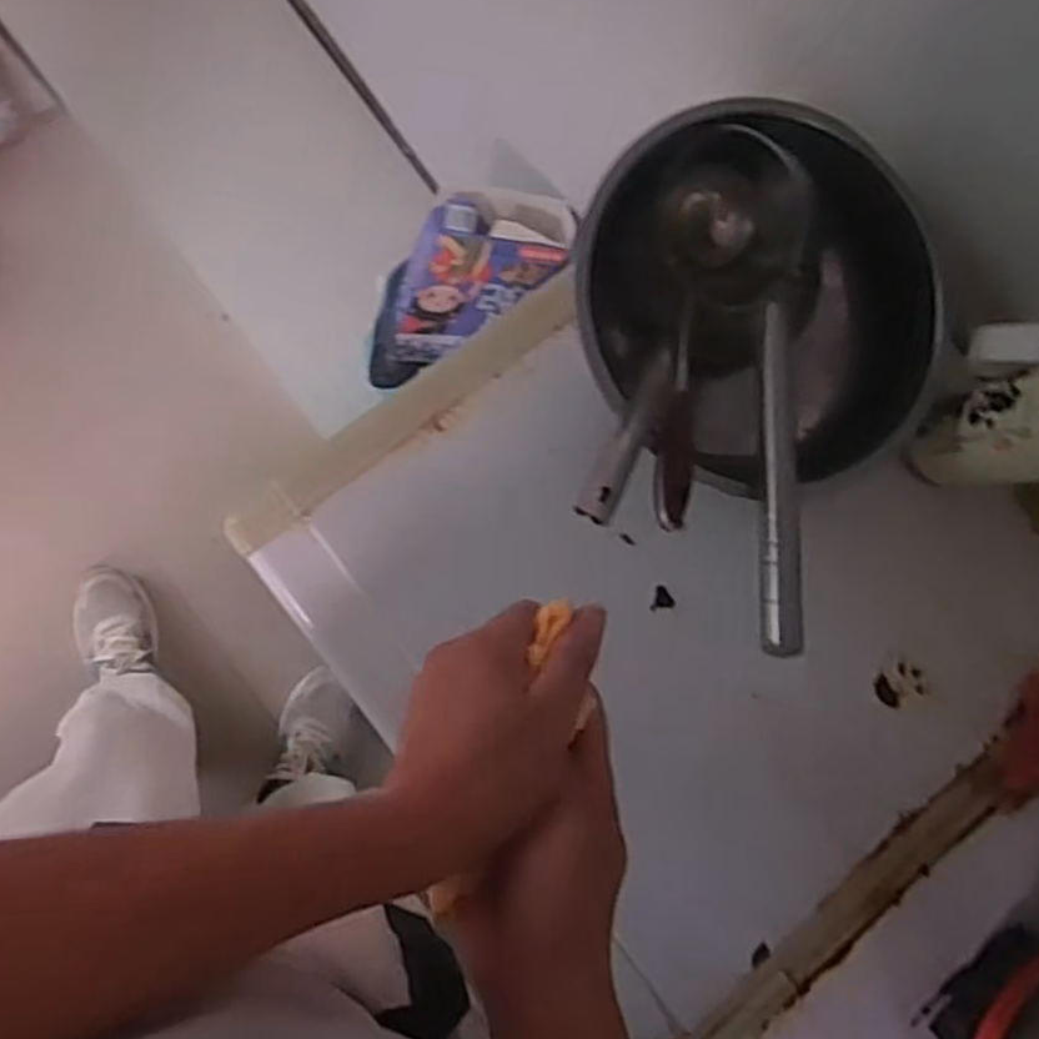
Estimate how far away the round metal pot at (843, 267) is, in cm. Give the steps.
Endpoints: (756, 98), (756, 494)
Real size ~ 27.5 cm
Apparent size = 494 - 98 = 396 px
Focal length ~ 930 px
Depth = focal length * real size / apparent size = 930 * 27.5 / 396 = 64.6 cm
